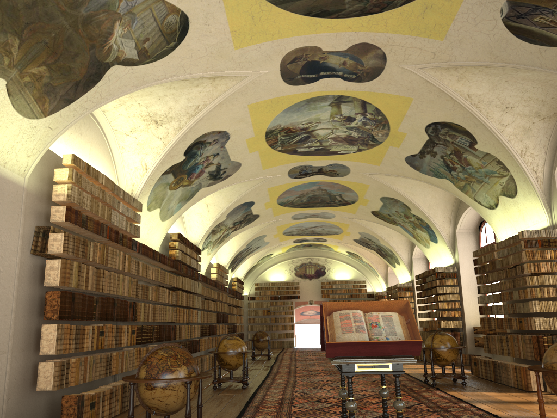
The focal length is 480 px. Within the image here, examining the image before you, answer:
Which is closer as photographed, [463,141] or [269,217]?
[463,141]

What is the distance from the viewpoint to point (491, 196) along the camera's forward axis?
14596 mm

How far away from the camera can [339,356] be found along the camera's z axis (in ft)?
21.0

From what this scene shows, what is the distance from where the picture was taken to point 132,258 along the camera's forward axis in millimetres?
11746

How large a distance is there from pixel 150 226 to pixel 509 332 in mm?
11047

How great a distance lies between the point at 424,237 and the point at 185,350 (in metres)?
16.8

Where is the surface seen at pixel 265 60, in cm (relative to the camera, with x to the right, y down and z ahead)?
(-29, -347, 1057)

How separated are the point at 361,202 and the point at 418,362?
24.4 ft

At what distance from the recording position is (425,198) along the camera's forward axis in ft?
63.6

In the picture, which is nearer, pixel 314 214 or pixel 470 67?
pixel 470 67

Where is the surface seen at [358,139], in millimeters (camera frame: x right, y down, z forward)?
(2565, -2543, 15419)

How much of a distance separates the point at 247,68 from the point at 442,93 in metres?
4.73

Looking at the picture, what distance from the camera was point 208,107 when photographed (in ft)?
38.5

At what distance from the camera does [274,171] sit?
1808cm

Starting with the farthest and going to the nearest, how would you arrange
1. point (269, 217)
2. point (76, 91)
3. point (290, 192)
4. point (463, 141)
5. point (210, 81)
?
point (269, 217) → point (290, 192) → point (463, 141) → point (210, 81) → point (76, 91)

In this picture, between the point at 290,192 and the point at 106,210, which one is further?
the point at 290,192

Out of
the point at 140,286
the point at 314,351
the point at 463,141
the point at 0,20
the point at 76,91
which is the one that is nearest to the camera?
the point at 0,20

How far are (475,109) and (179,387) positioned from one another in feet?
30.7

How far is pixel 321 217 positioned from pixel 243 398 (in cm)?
1654

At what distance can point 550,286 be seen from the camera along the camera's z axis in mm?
12433

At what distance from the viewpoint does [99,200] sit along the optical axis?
1007 centimetres

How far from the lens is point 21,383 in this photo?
8027 millimetres

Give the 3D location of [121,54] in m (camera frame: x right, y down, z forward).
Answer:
(-2.73, -2.86, 8.40)
